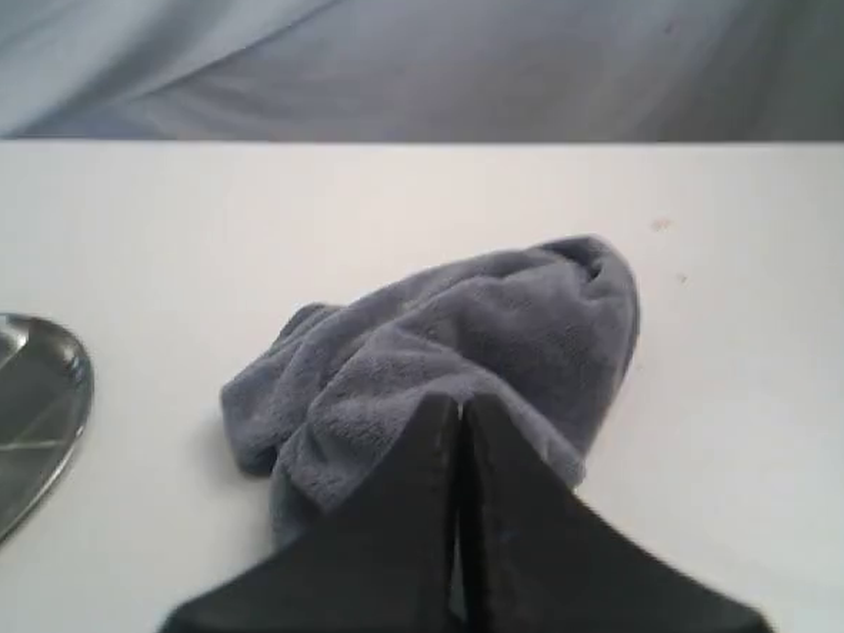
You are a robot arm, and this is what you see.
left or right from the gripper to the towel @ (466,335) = Right.
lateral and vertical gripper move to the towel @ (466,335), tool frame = Right by 1.1 cm / down by 10.5 cm.
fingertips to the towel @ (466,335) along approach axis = 29.1 cm.
